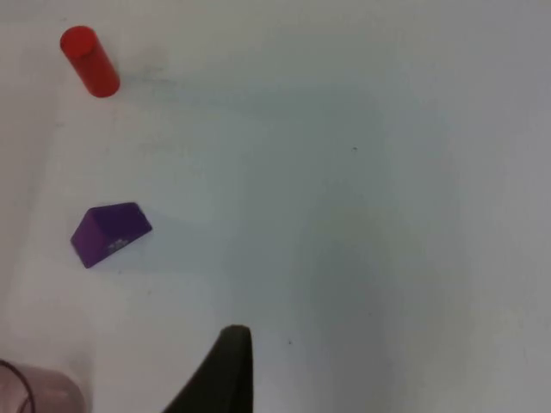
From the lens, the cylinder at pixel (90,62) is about 16.5 in away.
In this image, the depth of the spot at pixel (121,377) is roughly 15.0 in.
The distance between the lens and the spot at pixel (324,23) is 19.2 in.
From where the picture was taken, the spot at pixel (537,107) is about 17.8 in away.
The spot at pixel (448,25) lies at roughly 19.0 in from the camera.
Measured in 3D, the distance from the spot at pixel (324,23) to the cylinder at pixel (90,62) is 8.3 in.
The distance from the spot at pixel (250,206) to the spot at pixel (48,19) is 10.6 in.
